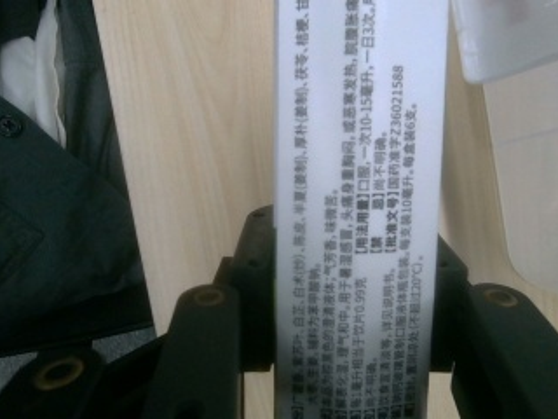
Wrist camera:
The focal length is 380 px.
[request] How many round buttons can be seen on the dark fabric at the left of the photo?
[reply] One button
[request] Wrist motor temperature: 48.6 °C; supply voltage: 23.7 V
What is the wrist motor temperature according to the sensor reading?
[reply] The wrist motor temperature is 48.6 °C.
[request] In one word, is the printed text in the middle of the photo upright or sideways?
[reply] Sideways
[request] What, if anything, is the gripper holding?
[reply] The gripper is holding a long white box printed with Chinese text.
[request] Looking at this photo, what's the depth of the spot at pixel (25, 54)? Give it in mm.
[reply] approx. 284 millimetres
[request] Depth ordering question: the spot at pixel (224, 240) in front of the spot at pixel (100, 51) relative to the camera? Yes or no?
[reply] yes
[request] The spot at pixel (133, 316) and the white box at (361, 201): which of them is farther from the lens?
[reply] the spot at pixel (133, 316)
